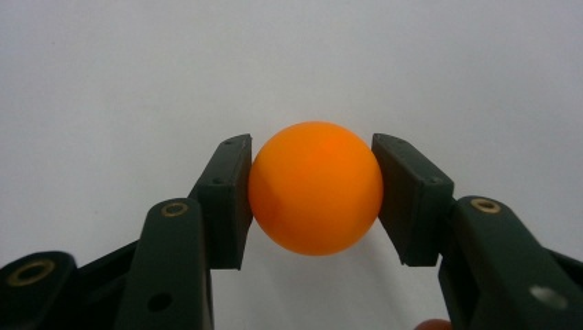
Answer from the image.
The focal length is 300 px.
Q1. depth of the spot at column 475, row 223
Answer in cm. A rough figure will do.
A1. approximately 7 centimetres

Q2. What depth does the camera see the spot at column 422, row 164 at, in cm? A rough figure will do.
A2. approximately 8 centimetres

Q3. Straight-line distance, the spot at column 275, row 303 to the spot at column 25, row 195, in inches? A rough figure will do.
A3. approximately 6 inches

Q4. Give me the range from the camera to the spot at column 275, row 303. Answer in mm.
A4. approximately 137 millimetres

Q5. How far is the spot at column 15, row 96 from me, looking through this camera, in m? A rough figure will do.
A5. approximately 0.18 metres

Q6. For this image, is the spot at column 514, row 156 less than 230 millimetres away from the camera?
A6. yes

